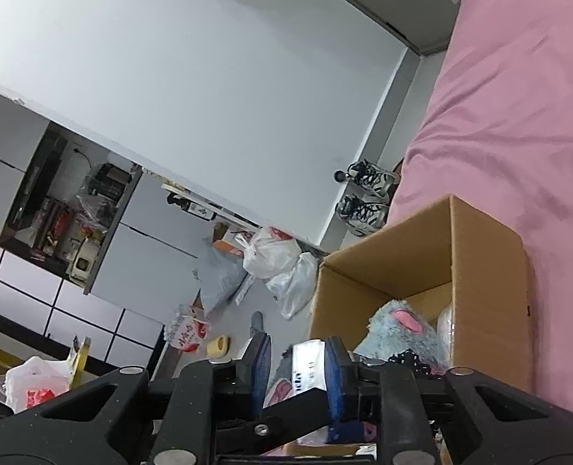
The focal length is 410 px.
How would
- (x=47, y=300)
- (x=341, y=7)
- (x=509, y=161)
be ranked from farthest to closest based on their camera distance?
1. (x=47, y=300)
2. (x=341, y=7)
3. (x=509, y=161)

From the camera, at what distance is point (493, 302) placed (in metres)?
0.214

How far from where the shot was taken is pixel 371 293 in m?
0.369

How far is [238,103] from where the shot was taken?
51.48 inches

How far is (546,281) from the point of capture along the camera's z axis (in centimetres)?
24.2

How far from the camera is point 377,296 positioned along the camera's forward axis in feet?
1.217

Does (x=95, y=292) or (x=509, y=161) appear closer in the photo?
(x=509, y=161)

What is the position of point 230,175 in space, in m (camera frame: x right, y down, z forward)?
(-0.186, -0.187, 1.328)

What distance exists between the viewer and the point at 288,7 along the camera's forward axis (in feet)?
4.340

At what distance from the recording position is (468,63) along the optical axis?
1.391ft

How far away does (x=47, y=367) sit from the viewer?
0.606 m

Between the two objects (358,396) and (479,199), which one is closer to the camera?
(358,396)

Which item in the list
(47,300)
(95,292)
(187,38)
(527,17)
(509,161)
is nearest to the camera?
(509,161)

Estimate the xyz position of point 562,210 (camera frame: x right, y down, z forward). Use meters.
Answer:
(0.200, -0.018, 0.245)

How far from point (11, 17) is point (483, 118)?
1407 millimetres

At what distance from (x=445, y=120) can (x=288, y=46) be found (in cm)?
107.4

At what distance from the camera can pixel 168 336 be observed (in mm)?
2230

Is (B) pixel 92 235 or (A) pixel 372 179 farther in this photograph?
(B) pixel 92 235

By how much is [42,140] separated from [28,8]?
1.420 m

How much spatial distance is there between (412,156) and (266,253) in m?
0.988

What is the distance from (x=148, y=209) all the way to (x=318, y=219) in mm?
1313

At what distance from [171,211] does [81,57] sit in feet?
4.487

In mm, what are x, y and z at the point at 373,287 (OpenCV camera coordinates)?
(81, 51, 373)
